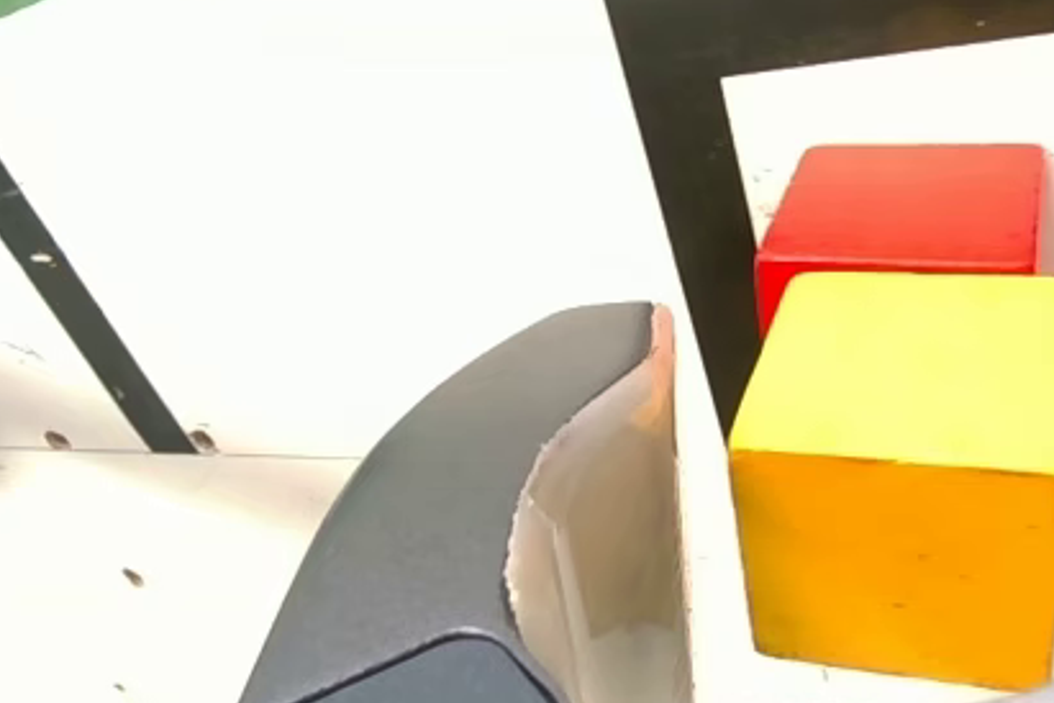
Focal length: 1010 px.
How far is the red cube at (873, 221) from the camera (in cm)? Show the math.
Actual size ≈ 4.7 cm
Endpoints: (757, 248), (1047, 182)
Apparent size = √((1047 − 757)² + (248 − 182)²) = 297 px
Depth = focal length × actual size / apparent size = 1010 × 4.7 / 297 = 16.0 cm
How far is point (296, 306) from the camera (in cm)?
24.8
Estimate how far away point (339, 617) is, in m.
0.077
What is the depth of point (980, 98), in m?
0.165
